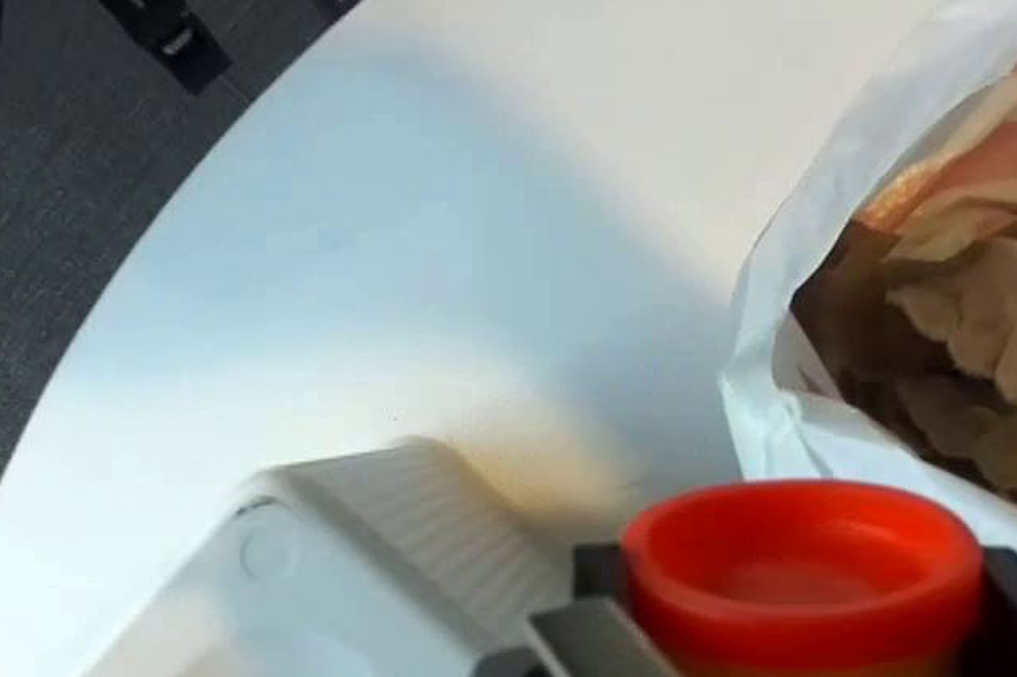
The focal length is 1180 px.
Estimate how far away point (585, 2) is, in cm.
44.7
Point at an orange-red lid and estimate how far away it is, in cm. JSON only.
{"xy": [808, 573], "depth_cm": 16.3}
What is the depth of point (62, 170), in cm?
123.6
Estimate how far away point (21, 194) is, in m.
1.24
